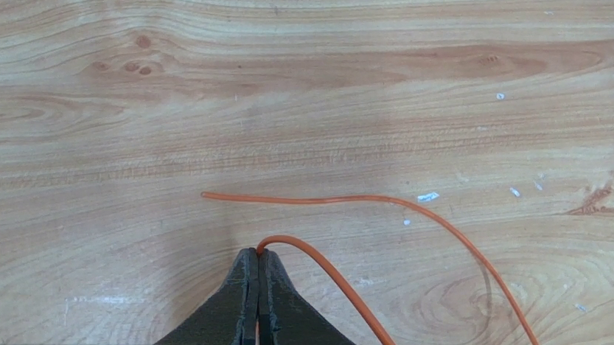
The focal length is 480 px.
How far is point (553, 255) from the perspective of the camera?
0.668 ft

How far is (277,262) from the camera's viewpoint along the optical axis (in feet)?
0.438

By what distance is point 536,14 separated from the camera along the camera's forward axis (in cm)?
21.9

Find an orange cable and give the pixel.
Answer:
(303, 200)

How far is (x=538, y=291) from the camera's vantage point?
0.656 ft

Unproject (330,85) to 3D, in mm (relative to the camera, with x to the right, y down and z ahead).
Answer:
(9, -34, 193)

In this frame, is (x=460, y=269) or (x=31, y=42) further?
(x=460, y=269)

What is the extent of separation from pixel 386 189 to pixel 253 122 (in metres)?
0.058

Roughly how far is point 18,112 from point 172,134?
0.056 metres

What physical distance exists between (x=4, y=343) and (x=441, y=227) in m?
0.168

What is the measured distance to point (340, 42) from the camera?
0.197 metres

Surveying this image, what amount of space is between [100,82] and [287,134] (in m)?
0.073

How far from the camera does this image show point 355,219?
18.7 centimetres

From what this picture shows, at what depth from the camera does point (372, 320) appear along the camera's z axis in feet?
0.600

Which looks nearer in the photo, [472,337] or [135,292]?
[135,292]

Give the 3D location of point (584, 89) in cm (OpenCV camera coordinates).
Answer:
(11.8, -3.5, 21.8)

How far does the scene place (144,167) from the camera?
0.172m

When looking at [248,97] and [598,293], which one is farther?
[598,293]
